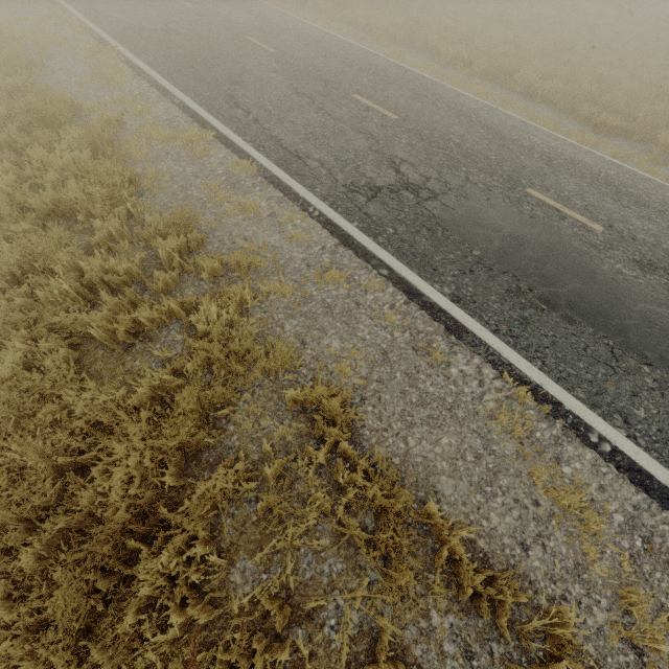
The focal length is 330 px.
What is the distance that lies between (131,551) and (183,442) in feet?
3.24

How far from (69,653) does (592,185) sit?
9913 millimetres

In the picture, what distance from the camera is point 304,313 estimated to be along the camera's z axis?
14.5 feet

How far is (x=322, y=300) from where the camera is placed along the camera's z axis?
4.59m

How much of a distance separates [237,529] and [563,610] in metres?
2.69

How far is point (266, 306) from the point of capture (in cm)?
442

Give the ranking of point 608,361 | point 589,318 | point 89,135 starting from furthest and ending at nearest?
point 89,135, point 589,318, point 608,361

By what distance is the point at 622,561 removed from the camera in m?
3.06

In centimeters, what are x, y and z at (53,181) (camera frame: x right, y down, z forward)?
(-429, -234, 511)

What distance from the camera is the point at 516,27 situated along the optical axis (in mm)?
16391

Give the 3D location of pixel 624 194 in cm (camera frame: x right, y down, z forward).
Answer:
(590, -284, 680)

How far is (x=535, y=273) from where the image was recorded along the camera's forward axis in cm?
502

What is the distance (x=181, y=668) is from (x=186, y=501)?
1.21 metres

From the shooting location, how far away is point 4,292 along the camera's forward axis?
4.36 metres

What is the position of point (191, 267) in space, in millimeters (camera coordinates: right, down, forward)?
(-1981, -936, 4645)

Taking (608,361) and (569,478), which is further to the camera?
(608,361)

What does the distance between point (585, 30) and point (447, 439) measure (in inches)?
914

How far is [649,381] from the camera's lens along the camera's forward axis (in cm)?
406

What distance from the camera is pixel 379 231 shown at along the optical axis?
5.35m

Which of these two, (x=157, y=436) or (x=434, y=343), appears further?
(x=434, y=343)

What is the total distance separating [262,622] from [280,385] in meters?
2.04

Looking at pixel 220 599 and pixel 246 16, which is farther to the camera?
pixel 246 16

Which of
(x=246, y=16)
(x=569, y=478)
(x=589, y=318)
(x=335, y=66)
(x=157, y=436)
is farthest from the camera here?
(x=246, y=16)
